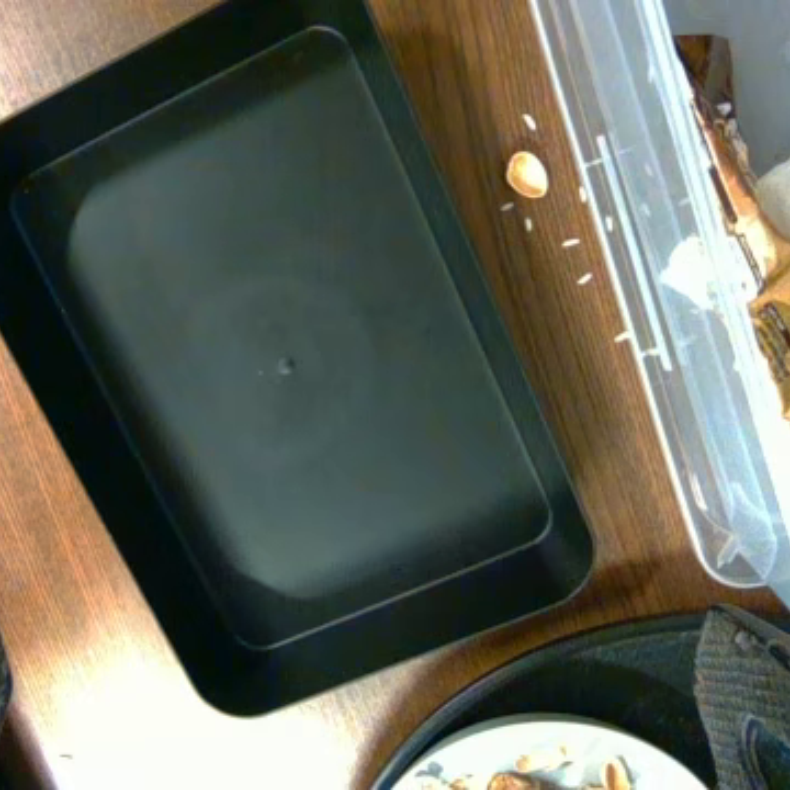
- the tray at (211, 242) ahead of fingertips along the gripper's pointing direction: 24 centimetres
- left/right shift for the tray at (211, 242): 6 centimetres to the left
